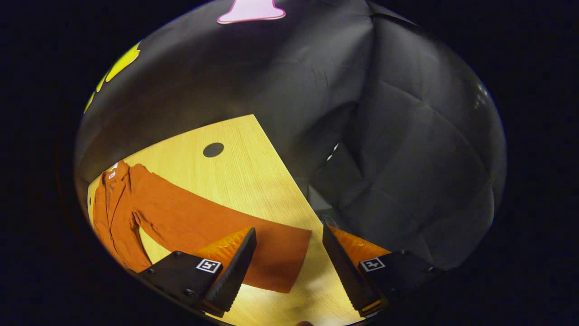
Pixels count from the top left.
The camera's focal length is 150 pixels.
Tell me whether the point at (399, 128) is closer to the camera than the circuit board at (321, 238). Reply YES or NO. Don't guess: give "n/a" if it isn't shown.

n/a

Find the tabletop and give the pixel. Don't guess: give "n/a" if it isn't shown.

(239, 177)

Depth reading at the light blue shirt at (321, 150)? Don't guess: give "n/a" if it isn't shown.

n/a

